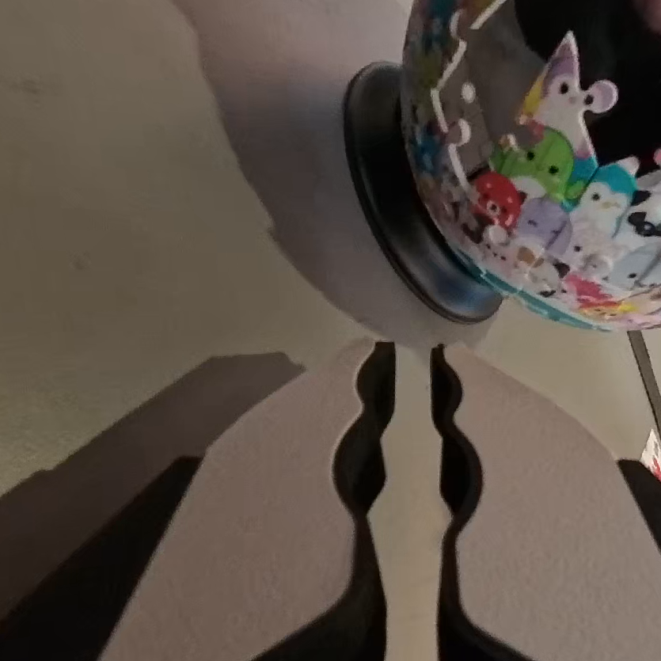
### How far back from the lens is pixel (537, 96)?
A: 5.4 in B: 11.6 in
A

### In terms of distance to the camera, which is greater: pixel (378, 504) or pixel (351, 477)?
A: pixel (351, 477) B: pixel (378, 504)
B

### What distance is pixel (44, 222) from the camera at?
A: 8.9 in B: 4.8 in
B

